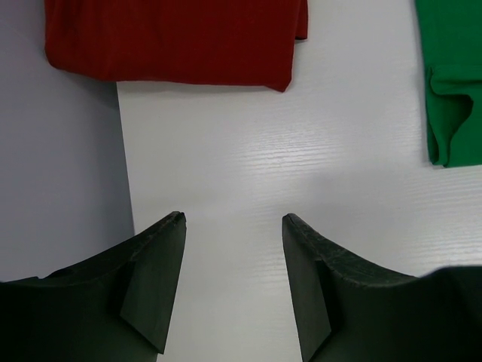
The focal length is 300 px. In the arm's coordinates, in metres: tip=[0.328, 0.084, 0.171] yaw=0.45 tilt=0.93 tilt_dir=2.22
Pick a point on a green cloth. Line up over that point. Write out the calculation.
Green cloth: pixel (450, 23)
Where the gripper would land: (276, 202)
Error right in the picture ≈ 0.157 m
Error up in the picture ≈ 0.159 m
Picture right, in the arm's axes = (cos(yaw), sin(yaw)) = (cos(0.45), sin(0.45)) = (0.900, 0.435)
Picture up, in the arm's axes = (-sin(yaw), cos(yaw)) = (-0.435, 0.900)
Move = error right * picture right + error up * picture up = 0.157 * (0.900, 0.435) + 0.159 * (-0.435, 0.900) = (0.072, 0.211) m
Target = tip + move = (0.328, 0.084) + (0.072, 0.211) = (0.400, 0.295) m
Length of the move = sqrt(0.072^2 + 0.211^2) = 0.223 m
Lined up already (within 0.02 m)? 0.223 >= 0.02, so no
